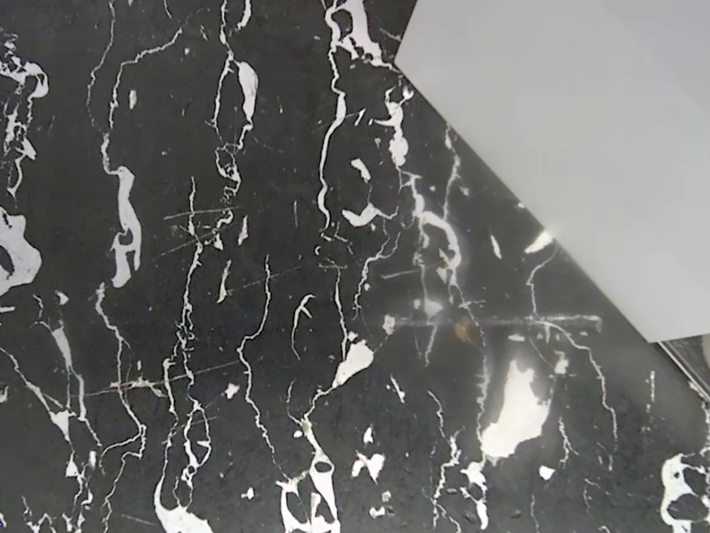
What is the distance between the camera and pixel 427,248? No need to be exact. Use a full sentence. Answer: Along the camera's viewing axis, pixel 427,248 is 0.27 meters out.
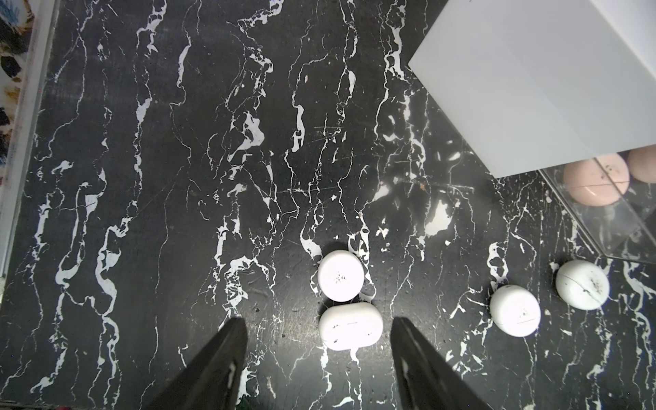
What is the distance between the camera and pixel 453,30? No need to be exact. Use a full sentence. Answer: Along the camera's viewing axis, pixel 453,30 is 0.21 meters out.
